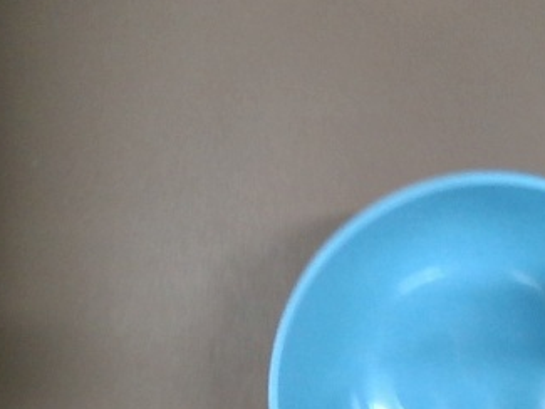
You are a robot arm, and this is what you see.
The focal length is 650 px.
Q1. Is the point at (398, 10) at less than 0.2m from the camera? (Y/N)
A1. N

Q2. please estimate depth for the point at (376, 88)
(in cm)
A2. 25.6cm

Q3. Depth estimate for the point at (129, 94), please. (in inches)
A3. 10.5in

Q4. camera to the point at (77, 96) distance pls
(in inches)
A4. 10.6in

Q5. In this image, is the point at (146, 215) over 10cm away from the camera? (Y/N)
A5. Y

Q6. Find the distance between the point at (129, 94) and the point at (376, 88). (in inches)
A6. 3.7in

